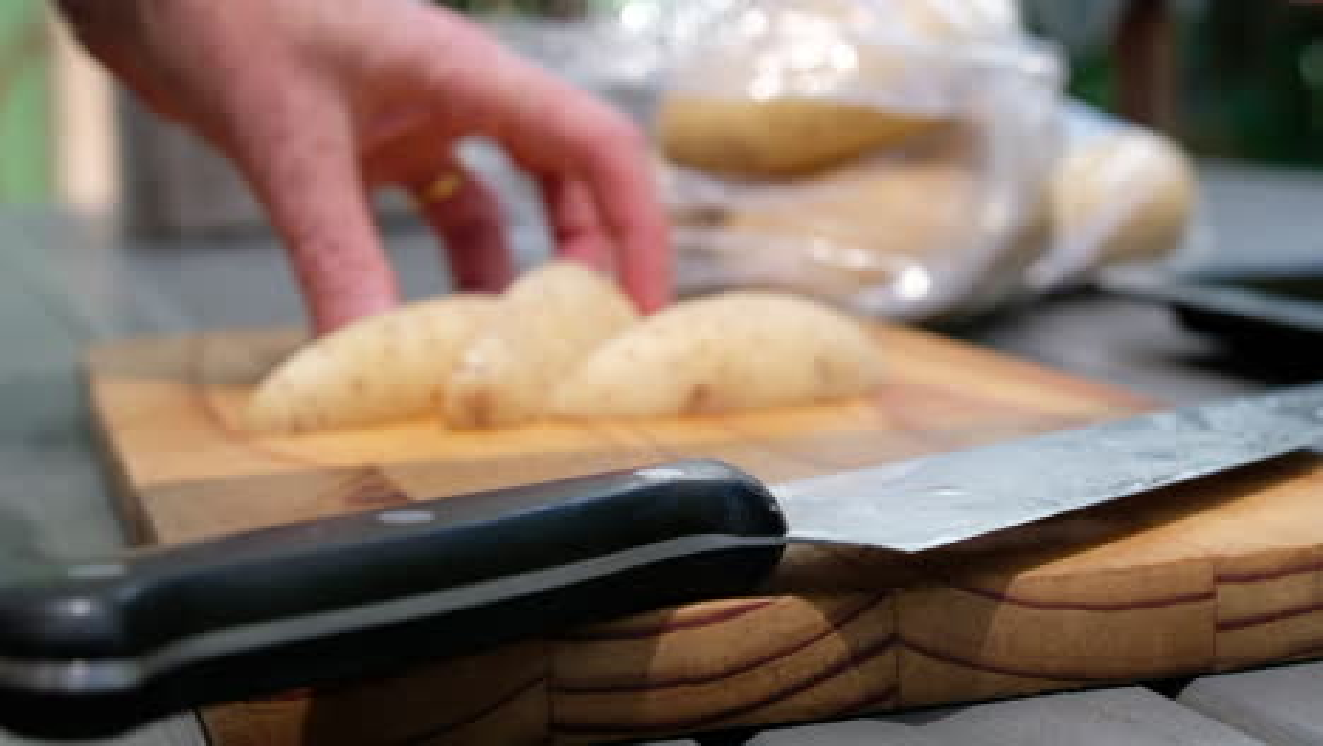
**What's your best estimate of how long the raw potato @ (866, 227) is?**
4 in

**How far into the scene is the raw potato @ (866, 227), counting from the camera?**
30 in

**What distance separates the cut potato piece @ (725, 360) from the camera?**
22 in

